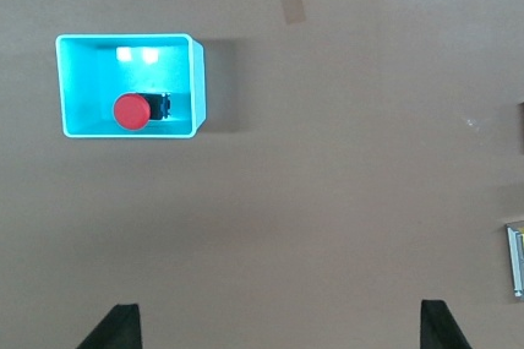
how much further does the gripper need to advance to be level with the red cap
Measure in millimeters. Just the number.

336

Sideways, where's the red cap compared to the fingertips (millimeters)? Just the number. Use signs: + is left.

+180

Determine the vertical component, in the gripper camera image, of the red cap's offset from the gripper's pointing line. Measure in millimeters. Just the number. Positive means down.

-61

